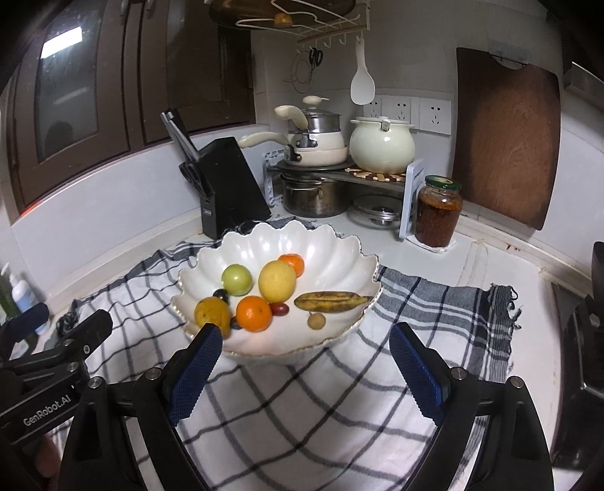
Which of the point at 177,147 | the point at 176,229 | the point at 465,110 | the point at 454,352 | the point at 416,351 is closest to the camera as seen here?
the point at 416,351

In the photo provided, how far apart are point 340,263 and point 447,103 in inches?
18.63

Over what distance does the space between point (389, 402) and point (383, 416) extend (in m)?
0.018

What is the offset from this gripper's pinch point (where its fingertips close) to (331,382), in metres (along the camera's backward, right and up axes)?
(-0.108, 0.028, -0.103)

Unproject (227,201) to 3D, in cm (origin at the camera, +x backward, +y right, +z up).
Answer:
(-49.6, -17.7, 13.1)

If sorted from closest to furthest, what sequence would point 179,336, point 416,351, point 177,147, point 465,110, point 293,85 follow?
point 416,351
point 179,336
point 465,110
point 177,147
point 293,85

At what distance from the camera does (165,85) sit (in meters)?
0.395

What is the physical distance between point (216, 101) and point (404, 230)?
615 millimetres

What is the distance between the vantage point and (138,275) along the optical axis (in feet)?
1.375

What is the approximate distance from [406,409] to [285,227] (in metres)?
0.350

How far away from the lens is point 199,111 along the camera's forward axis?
0.507 metres

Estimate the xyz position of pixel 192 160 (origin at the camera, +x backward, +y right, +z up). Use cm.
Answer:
(-42.0, -24.0, 20.9)

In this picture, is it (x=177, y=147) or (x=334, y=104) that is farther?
(x=334, y=104)

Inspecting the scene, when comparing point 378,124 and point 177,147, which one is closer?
point 378,124

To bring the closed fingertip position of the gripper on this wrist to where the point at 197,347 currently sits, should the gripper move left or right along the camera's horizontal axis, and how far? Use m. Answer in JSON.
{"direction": "left", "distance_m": 0.046}

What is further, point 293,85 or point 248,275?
point 293,85

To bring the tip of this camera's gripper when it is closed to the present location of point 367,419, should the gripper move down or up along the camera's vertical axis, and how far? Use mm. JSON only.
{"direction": "down", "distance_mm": 129}

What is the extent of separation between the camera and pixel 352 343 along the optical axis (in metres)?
0.280

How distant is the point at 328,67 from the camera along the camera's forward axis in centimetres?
47.0

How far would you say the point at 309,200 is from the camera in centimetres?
57.8

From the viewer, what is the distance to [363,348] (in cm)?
27.4

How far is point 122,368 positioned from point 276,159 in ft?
2.013

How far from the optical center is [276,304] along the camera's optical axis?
313mm

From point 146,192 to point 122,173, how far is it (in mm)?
81

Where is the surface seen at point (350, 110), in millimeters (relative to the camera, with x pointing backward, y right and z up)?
(-578, 133, 439)

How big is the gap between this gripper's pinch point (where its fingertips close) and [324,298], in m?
0.174

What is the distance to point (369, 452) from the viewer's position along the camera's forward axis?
0.162 metres
